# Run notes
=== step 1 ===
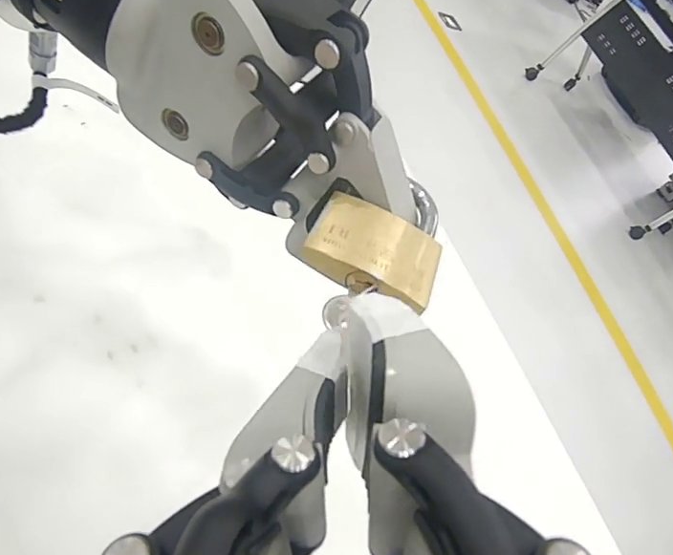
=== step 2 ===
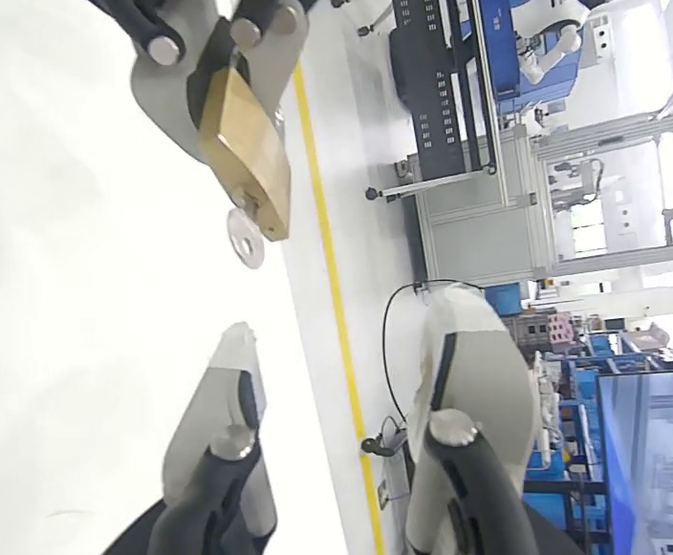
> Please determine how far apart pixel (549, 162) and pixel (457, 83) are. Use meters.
Between pixel (549, 162) and pixel (457, 83), the distance is 0.83 meters.
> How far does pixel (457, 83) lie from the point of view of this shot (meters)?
Measured from the camera, pixel (457, 83) is 2.77 meters away.
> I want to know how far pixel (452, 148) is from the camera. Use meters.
The camera is separated from pixel (452, 148) by 2.77 meters.
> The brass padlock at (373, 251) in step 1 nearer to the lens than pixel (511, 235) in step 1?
Yes.
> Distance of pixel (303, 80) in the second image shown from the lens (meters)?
The estimated depth of pixel (303, 80) in the second image shown from the camera is 2.27 meters.
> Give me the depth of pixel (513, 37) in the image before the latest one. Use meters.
The z-distance from the camera to pixel (513, 37) in the image before the latest one is 3.08 meters.
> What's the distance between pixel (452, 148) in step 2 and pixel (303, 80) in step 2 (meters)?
The segment joining pixel (452, 148) in step 2 and pixel (303, 80) in step 2 has a length of 1.00 meters.
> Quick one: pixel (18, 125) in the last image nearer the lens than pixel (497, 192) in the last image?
Yes.
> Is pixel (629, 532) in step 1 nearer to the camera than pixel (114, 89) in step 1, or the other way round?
Measured from the camera, the closer of pixel (114, 89) in step 1 and pixel (629, 532) in step 1 is pixel (114, 89) in step 1.
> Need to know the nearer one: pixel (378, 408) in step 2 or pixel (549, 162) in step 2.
Comparing pixel (378, 408) in step 2 and pixel (549, 162) in step 2, the smaller distance from the camera belongs to pixel (378, 408) in step 2.
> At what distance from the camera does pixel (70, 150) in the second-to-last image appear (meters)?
By my estimate, pixel (70, 150) in the second-to-last image is 0.39 meters from the camera.
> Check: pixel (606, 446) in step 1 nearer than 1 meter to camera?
No.
